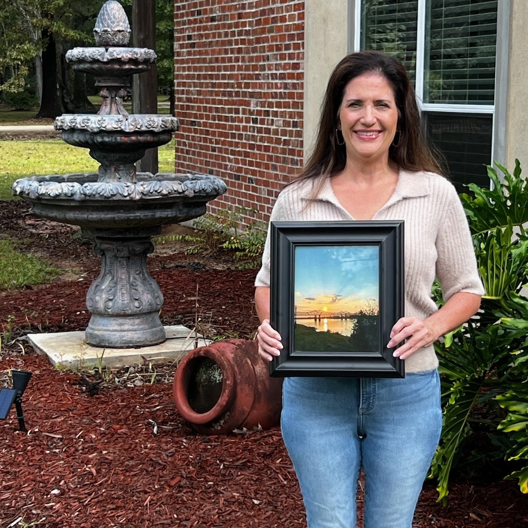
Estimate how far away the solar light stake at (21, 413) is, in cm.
509.4
